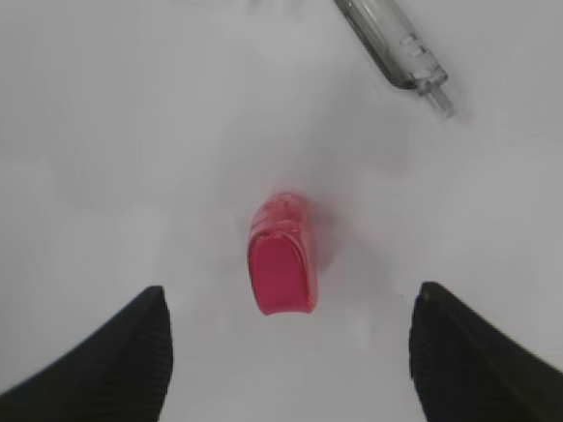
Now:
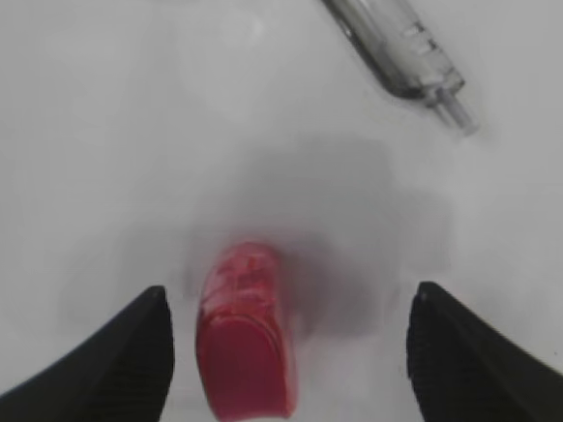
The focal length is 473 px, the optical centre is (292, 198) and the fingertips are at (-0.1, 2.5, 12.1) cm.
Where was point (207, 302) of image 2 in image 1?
[255, 227]
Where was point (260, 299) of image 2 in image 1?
[292, 227]
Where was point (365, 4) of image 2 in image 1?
[374, 19]
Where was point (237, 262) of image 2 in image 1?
[277, 203]
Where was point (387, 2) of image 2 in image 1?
[390, 17]
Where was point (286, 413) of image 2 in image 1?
[309, 309]
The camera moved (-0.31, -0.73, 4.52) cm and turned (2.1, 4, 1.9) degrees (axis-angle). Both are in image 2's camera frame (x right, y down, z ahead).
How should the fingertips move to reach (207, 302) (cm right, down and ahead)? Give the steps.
In image 1: (255, 227)
Lens distortion: small
Corrected for the turn = (255, 227) rotated by (-2.1, -4, -1.9) degrees = (223, 247)
Shift in y = 247 - 302 = -55 px
Pixels from centre = 247 - 198 = 49 px
Depth = (focal length * move down - pixels from centre * move ahead) / shift = (473 * (-0.73) - 49 * 4.52) / (-55) = (-345.29 - 221.48) / (-55) = -566.77 / (-55) = 10.3 cm
Right of the camera = (x - centre x) * depth / focal length = (207 - 292) * 10.3 / 473 = -1.9 cm
Down from the camera = (y - centre y) * depth / focal length = (302 - 198) * 10.3 / 473 = 2.3 cm
Offset = (right, down, depth) - fingertips = (-1.9, 2.3, 10.3) - (-0.1, 2.5, 12.1) = (-1.8, -0.2, -1.8) cm
Between the fingers? maybe
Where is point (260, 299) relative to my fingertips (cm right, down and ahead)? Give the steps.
In image 1: (292, 227)
Lens distortion: small
Corrected for the turn = (292, 227) rotated by (-2.1, -4, -1.9) degrees = (260, 245)
Shift in y = 245 - 299 = -54 px
Pixels from centre = 245 - 198 = 47 px
Depth = (focal length * move down - pixels from centre * move ahead) / shift = (473 * (-0.73) - 47 * 4.52) / (-54) = (-345.29 - 212.44) / (-54) = -557.73 / (-54) = 10.3 cm
Right of the camera = (x - centre x) * depth / focal length = (260 - 292) * 10.3 / 473 = -0.7 cm
Down from the camera = (y - centre y) * depth / focal length = (299 - 198) * 10.3 / 473 = 2.2 cm
Offset = (right, down, depth) - fingertips = (-0.7, 2.2, 10.3) - (-0.1, 2.5, 12.1) = (-0.6, -0.3, -1.8) cm
Between the fingers? maybe
